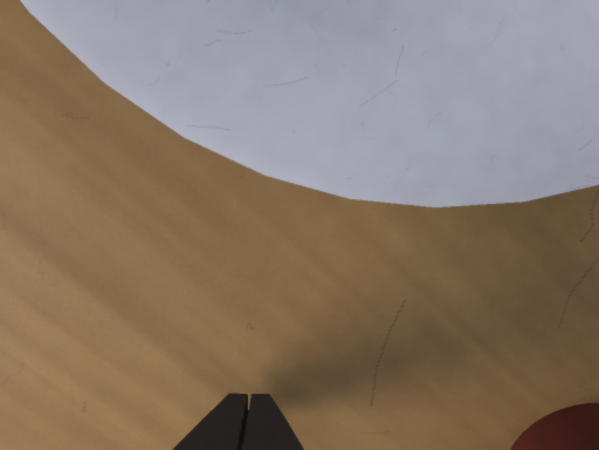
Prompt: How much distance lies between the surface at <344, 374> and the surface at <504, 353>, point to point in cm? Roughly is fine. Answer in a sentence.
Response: It comes to 3 centimetres.

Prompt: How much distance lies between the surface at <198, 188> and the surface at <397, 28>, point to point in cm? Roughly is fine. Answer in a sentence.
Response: It comes to 4 centimetres.

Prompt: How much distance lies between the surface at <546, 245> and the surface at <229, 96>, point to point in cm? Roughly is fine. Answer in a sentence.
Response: It comes to 6 centimetres.

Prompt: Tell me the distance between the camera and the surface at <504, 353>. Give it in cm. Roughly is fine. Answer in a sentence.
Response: Its depth is about 10 centimetres.

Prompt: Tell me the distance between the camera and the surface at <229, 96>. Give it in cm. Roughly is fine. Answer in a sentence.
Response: I'd estimate 7 centimetres.

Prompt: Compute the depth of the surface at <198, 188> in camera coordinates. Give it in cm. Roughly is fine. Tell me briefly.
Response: Roughly 9 centimetres from the viewpoint.

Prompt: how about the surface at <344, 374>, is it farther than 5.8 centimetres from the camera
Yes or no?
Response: Yes

